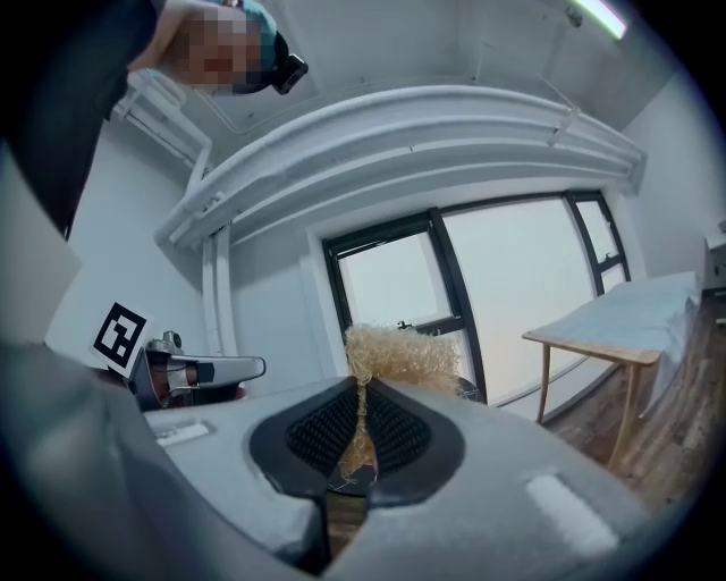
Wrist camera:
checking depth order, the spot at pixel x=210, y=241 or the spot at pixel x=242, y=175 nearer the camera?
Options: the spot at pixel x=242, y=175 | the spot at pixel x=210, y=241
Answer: the spot at pixel x=242, y=175
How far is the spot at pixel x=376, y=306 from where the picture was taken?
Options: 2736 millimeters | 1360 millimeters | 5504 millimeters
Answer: 1360 millimeters
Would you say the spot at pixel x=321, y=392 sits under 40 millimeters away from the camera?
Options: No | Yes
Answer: No
